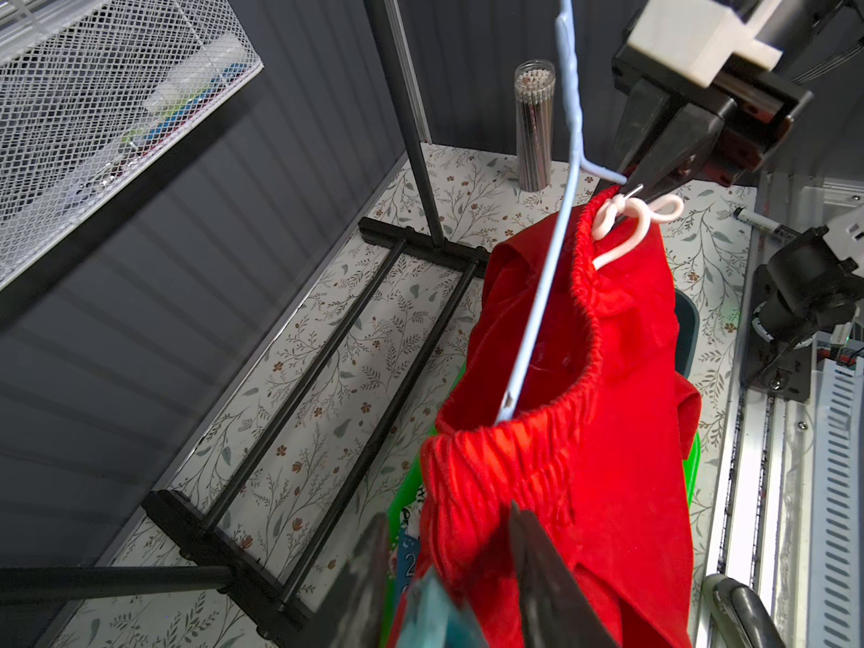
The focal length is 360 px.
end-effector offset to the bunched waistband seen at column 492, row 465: right: 0.011 m / up: 0.018 m / forward: 0.004 m
